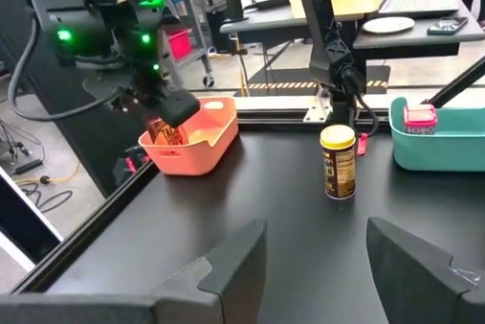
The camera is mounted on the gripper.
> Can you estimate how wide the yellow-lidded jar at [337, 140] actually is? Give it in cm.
I'd say 4.3 cm.
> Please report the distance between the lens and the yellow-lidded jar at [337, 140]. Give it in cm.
The depth is 43.6 cm.
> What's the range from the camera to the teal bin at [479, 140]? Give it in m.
It's about 0.442 m away.
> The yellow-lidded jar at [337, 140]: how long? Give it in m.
I'd say 0.115 m.
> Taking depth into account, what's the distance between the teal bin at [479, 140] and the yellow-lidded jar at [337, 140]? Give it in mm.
Estimated: 206 mm.
